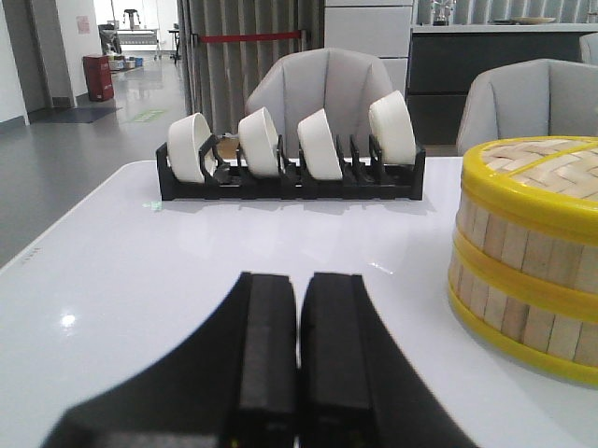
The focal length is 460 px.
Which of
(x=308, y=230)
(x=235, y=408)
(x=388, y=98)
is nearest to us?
(x=235, y=408)

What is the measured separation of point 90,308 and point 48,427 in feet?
0.47

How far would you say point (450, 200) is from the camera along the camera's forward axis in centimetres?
70.7

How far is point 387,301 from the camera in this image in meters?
0.46

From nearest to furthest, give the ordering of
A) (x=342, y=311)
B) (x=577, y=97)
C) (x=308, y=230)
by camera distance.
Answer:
(x=342, y=311) < (x=308, y=230) < (x=577, y=97)

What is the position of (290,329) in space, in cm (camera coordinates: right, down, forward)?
(-0.2, 2.6, 9.4)

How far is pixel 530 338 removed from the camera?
0.36 meters

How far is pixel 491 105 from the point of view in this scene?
3.452ft

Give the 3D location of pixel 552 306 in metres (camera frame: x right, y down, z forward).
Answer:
(0.187, 0.076, 0.342)

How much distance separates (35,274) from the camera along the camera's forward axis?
1.660ft

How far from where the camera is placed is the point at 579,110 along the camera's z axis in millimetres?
1060

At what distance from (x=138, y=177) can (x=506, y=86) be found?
83.7 cm

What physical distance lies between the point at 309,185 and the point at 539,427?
17.76 inches

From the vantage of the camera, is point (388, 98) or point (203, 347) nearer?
point (203, 347)

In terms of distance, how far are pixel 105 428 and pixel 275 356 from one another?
32 millimetres

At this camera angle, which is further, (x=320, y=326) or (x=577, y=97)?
(x=577, y=97)

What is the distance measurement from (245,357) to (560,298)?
0.32 metres

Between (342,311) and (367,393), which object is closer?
(367,393)

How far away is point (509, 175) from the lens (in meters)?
0.36

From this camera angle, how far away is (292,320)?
97 millimetres

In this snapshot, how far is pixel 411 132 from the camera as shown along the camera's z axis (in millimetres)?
674

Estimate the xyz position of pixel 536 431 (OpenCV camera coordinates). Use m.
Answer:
(0.160, 0.154, 0.312)

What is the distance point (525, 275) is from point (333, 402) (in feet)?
1.06
